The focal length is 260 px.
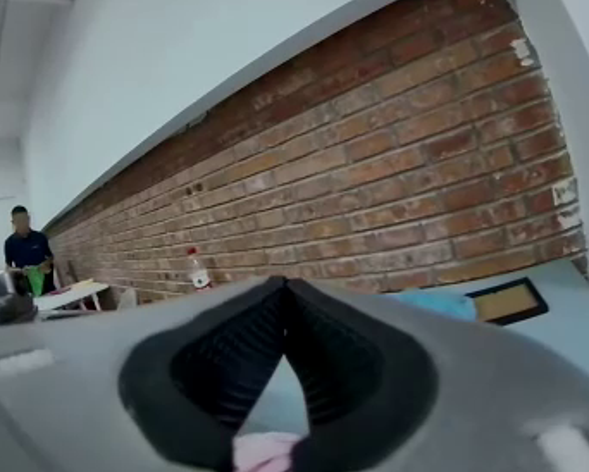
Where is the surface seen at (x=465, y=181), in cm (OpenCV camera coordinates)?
(37.8, -9.8, 51.4)

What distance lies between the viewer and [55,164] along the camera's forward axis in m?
1.57

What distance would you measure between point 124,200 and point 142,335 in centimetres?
153.7

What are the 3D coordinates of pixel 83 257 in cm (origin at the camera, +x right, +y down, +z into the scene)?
(-195.1, 32.9, 211.2)

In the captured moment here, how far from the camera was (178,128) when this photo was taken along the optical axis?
2.669ft

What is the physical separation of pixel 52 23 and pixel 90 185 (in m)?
1.71

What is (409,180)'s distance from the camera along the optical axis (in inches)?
22.57

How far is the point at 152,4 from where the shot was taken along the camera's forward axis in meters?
0.59

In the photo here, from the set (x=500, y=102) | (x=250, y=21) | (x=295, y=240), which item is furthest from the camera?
(x=295, y=240)

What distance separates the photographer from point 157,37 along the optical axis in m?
0.63

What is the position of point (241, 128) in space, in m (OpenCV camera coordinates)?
(-0.165, -0.329, 0.747)

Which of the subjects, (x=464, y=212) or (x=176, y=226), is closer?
(x=464, y=212)

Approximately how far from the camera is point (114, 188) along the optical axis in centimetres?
133.3

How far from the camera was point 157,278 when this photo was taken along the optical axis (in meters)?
1.33

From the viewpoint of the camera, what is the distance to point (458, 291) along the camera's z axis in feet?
1.88

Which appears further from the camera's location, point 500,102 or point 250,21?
point 250,21

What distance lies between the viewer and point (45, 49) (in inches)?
53.40

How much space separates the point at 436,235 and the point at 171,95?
0.84 meters

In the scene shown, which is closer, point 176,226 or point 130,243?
point 176,226

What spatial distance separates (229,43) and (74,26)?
4.992ft

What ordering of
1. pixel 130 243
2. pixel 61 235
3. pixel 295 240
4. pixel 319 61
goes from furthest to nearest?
pixel 61 235
pixel 130 243
pixel 295 240
pixel 319 61

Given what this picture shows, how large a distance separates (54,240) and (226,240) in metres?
3.62

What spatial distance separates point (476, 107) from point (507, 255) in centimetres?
34.0
